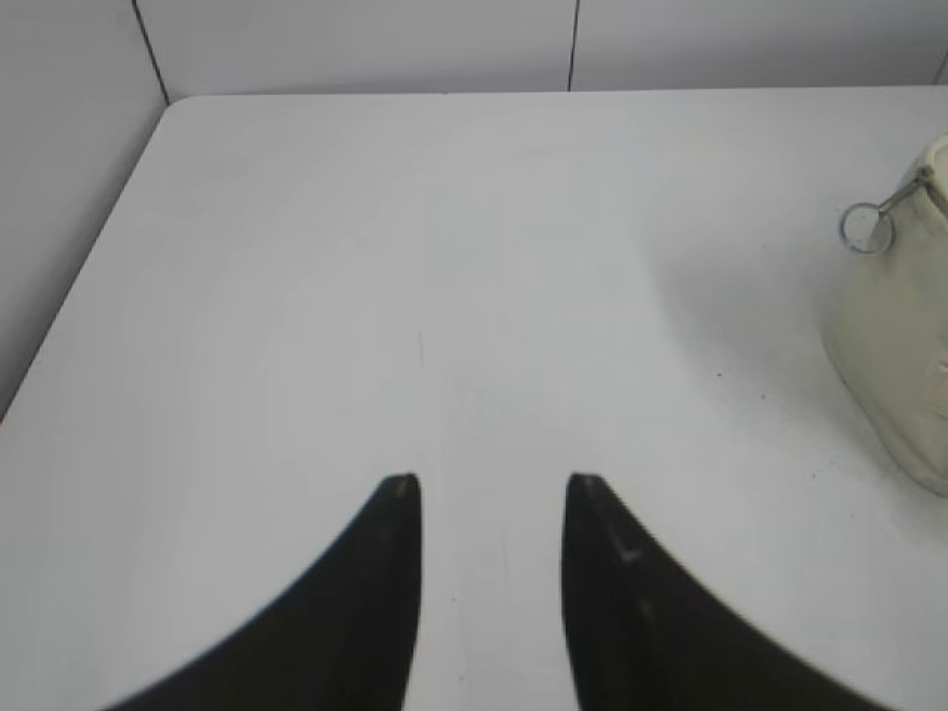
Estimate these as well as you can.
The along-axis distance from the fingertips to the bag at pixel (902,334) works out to 25.9 cm.
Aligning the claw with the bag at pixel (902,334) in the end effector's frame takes 22.0 cm right and 6.7 cm down.
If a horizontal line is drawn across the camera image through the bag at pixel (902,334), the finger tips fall below it.
